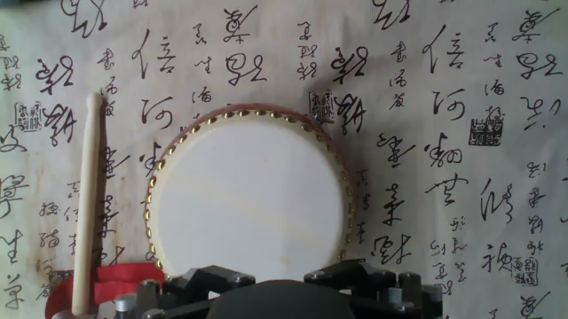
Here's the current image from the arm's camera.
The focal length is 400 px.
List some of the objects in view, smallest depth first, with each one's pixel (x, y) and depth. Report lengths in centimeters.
- white drum: [261, 191]; 30.4 cm
- red ribbon: [107, 283]; 40.8 cm
- wooden drumstick: [90, 151]; 41.0 cm

